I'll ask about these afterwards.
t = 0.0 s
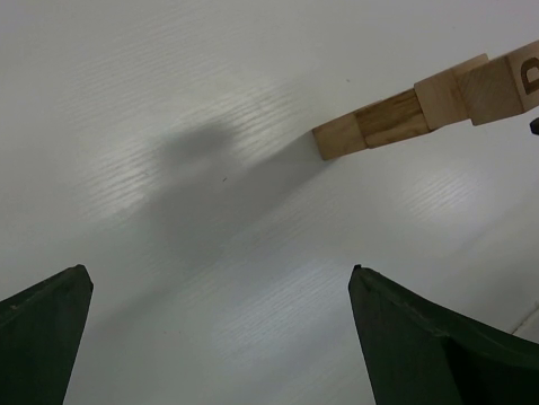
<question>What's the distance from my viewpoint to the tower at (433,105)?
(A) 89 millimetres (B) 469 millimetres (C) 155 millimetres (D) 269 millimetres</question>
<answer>D</answer>
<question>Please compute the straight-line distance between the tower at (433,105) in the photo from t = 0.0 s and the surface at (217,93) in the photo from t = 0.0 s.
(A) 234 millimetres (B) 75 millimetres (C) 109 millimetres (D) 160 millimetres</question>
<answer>D</answer>
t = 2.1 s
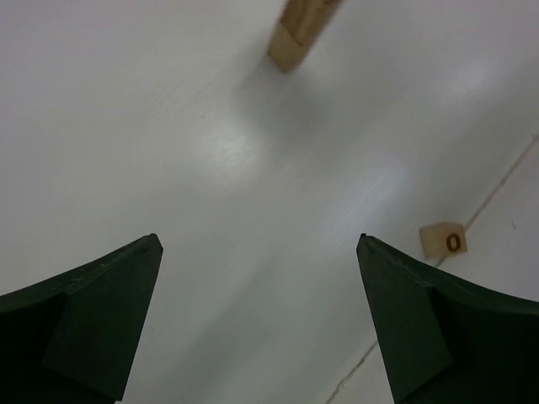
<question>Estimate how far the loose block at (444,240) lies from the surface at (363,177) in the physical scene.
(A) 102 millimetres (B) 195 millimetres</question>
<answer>A</answer>
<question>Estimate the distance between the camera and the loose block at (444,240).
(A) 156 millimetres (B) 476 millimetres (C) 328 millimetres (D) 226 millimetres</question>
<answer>C</answer>
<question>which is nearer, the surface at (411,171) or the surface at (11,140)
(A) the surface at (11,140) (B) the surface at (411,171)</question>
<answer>A</answer>
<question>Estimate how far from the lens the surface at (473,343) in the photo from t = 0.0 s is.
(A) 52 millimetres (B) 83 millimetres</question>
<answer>B</answer>
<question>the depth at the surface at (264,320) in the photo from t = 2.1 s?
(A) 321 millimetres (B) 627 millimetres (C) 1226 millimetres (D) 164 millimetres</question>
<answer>A</answer>
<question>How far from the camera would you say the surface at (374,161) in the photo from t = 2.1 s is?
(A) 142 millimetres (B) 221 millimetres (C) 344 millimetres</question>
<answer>C</answer>
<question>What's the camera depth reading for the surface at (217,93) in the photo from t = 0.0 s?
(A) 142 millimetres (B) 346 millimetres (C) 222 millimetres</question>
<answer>B</answer>
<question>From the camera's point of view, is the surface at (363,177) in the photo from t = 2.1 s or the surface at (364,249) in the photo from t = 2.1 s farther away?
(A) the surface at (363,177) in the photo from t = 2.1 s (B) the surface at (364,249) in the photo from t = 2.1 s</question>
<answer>A</answer>
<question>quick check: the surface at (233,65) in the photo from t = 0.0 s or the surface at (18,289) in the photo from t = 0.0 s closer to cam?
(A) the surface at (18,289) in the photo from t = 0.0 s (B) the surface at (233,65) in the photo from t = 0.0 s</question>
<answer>A</answer>
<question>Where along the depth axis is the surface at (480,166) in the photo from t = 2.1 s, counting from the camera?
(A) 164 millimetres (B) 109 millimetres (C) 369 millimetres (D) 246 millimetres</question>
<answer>C</answer>
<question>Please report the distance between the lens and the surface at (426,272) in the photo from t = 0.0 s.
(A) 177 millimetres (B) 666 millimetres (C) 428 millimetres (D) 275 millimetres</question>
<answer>C</answer>
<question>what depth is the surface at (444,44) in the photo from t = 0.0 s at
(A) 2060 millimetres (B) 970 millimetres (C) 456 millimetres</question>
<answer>C</answer>
